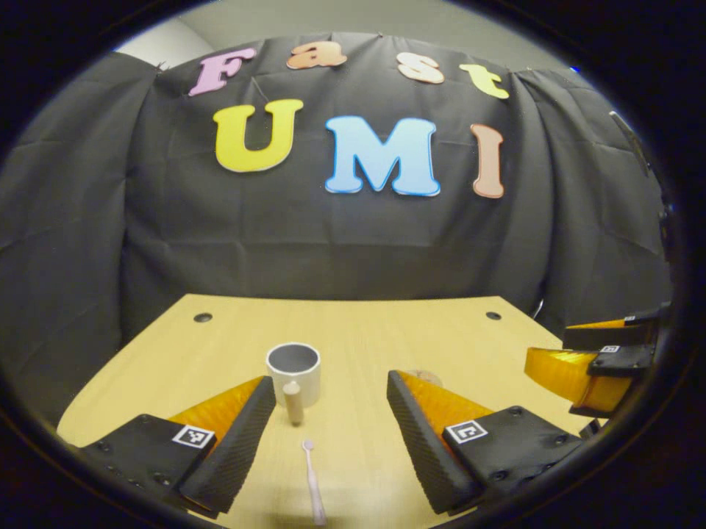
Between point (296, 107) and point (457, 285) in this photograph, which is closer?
point (296, 107)

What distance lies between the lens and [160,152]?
54.9 centimetres

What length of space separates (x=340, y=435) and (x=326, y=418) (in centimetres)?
4.4

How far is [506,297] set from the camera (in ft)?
2.378

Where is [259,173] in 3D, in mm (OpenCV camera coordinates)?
(-278, -325, 634)

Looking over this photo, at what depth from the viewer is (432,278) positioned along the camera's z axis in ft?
2.633

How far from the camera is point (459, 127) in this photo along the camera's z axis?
64.1cm

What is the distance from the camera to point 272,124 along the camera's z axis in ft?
1.937

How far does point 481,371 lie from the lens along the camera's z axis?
0.387 metres

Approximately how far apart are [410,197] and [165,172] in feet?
2.837

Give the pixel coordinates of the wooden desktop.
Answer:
(365, 330)

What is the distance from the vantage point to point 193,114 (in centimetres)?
52.8

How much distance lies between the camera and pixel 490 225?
0.730 m

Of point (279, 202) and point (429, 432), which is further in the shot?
point (279, 202)

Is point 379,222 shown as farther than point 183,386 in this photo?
Yes

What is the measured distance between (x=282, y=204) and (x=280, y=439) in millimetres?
673

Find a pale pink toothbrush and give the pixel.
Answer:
(314, 481)

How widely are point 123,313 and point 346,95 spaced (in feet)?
4.692

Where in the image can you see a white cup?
(293,366)

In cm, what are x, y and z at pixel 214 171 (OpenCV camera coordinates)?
(-43.9, -35.2, 61.4)
